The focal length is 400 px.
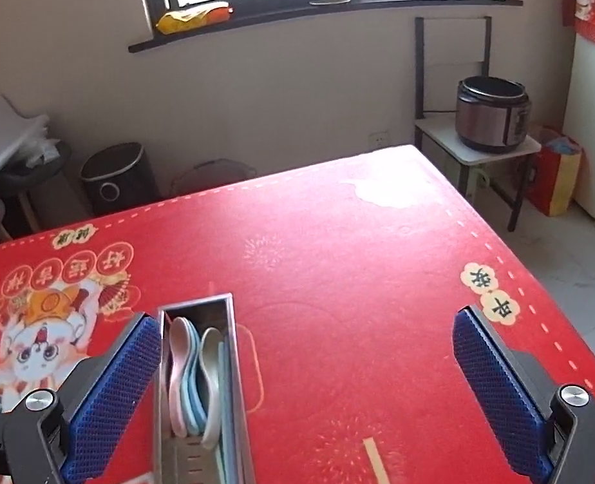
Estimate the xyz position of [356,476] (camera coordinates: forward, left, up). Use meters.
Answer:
(0.333, -0.055, -0.227)

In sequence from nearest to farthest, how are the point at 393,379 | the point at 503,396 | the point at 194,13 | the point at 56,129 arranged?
the point at 503,396 < the point at 393,379 < the point at 194,13 < the point at 56,129

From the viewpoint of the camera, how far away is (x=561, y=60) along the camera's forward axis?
146.1 centimetres

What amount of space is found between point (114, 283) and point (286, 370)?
318 millimetres

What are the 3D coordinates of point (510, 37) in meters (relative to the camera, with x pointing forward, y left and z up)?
(1.370, -0.925, 0.867)

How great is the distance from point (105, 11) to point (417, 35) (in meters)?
1.128

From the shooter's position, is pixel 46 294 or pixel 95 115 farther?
pixel 95 115

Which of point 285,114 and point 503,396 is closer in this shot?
point 503,396

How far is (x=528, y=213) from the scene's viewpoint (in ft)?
5.411

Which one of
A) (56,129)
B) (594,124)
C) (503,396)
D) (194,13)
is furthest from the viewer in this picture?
(594,124)

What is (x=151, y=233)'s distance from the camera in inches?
26.03

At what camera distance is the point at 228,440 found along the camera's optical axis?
1.200 ft

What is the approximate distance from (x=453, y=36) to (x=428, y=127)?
39.3 centimetres

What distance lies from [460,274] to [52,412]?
51.7 centimetres

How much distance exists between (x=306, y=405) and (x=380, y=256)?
0.796ft

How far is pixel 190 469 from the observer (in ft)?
1.154

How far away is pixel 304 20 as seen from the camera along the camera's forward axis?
120.5 cm

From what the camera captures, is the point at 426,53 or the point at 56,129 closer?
the point at 56,129

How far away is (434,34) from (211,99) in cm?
88.5

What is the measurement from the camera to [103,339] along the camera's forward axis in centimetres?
49.4

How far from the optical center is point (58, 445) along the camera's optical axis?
66 mm

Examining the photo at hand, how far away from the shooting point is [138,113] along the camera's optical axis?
4.189 feet

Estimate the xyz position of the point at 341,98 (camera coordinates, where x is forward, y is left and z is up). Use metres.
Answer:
(1.422, -0.166, 0.535)
